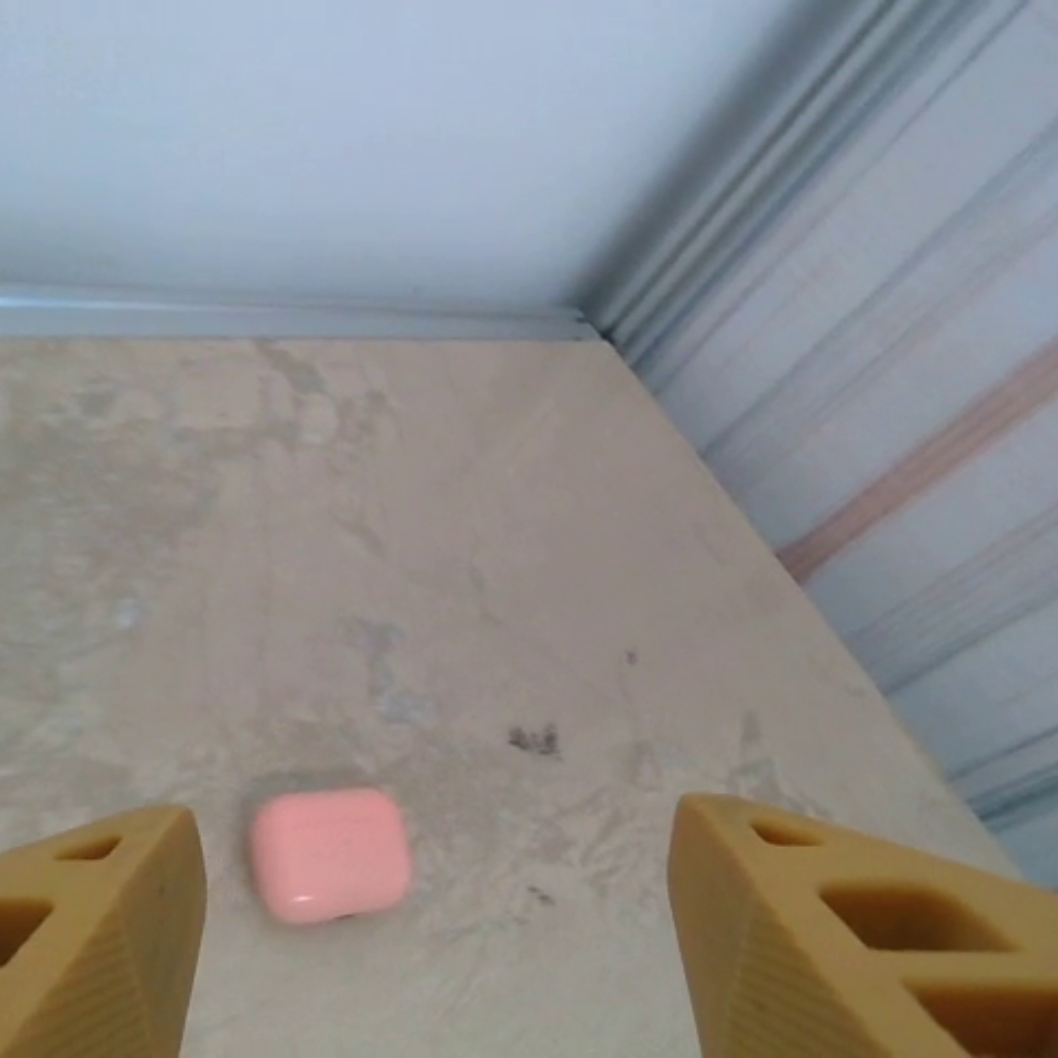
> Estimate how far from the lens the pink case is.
around 30.5 centimetres
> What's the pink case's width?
around 5.8 centimetres
